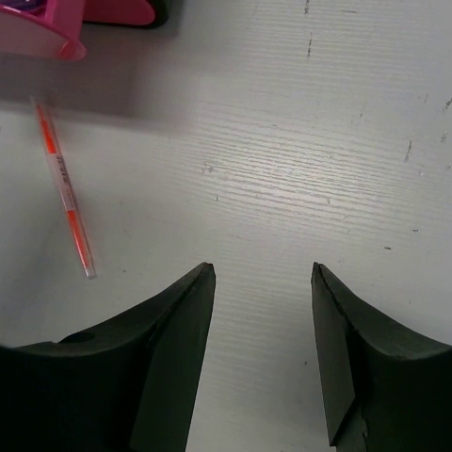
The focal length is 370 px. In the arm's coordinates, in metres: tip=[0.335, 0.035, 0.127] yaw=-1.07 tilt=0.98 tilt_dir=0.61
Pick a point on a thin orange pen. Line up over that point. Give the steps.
Thin orange pen: pixel (56, 164)
Spot straight below the gripper: (294, 268)
Offset right in the image ≈ -0.190 m
Offset up in the image ≈ 0.079 m
Image right, in the arm's axes = (cos(yaw), sin(yaw)) = (cos(-1.07), sin(-1.07)) = (0.480, -0.877)
Image up, in the arm's axes = (-sin(yaw), cos(yaw)) = (0.877, 0.480)
Move = offset right × image right + offset up × image up = -0.190 × (0.480, -0.877) + 0.079 × (0.877, 0.480) = (-0.022, 0.205) m
New position = tip + move = (0.335, 0.035) + (-0.022, 0.205) = (0.313, 0.240) m
Distance to move = √((-0.022)² + 0.205²) = 0.206 m
Lined up before moving (within 0.02 m)? 0.206 ≥ 0.02, so no
